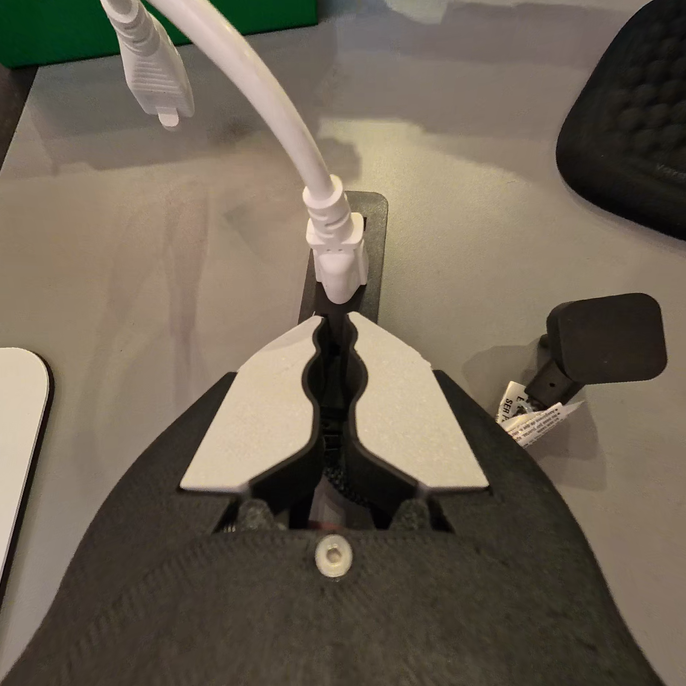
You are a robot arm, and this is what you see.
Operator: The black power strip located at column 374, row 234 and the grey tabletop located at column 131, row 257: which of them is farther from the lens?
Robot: The grey tabletop is deeper.
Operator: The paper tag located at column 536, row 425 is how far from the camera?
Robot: Approximately 12.7 cm.
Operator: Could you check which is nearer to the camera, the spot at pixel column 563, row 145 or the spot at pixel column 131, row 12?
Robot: The spot at pixel column 131, row 12 is nearer the lens.
